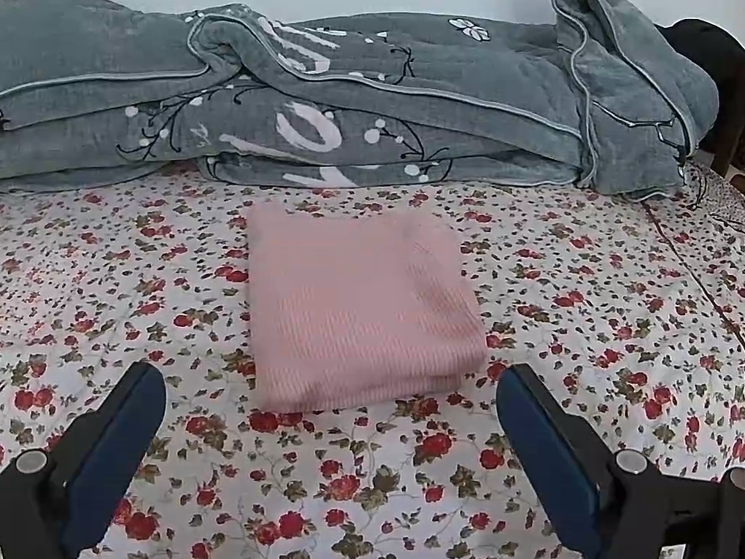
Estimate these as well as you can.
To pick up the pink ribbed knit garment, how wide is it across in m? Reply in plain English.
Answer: From the image, the width of the pink ribbed knit garment is estimated at 0.195 metres.
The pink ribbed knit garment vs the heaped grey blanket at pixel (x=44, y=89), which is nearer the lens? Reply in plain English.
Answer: Looking at the pink ribbed knit garment and the heaped grey blanket, the camera sits closer to the pink ribbed knit garment.
